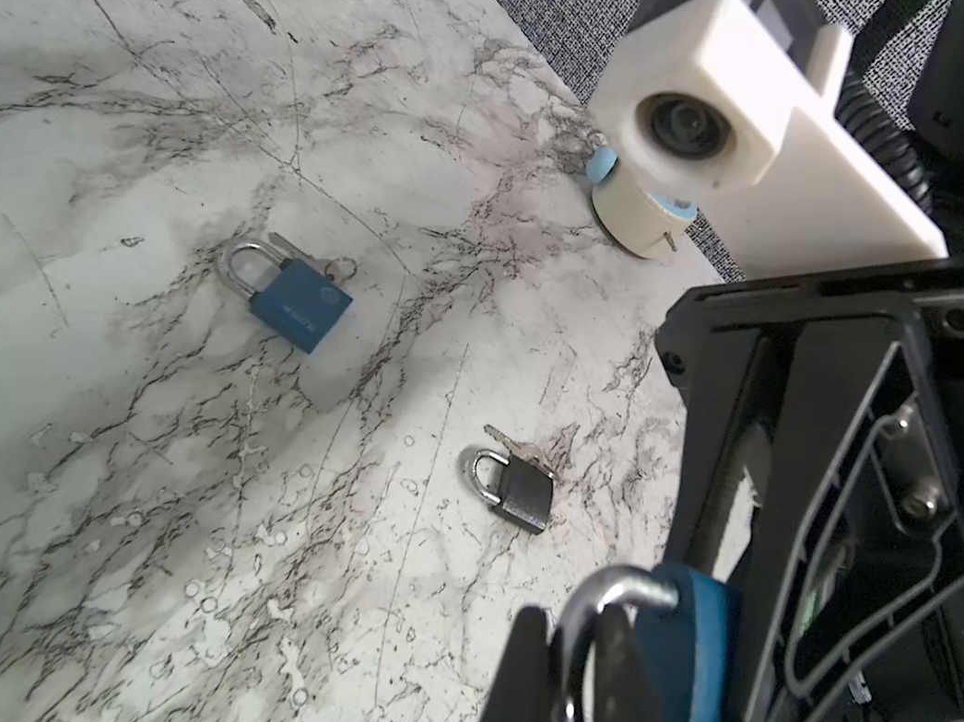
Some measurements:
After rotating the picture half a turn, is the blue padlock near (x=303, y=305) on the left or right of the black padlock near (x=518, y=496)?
Right
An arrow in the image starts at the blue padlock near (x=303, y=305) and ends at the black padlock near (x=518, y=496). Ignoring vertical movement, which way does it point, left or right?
Right
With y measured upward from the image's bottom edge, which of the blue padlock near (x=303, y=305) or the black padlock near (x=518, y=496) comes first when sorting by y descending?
The blue padlock
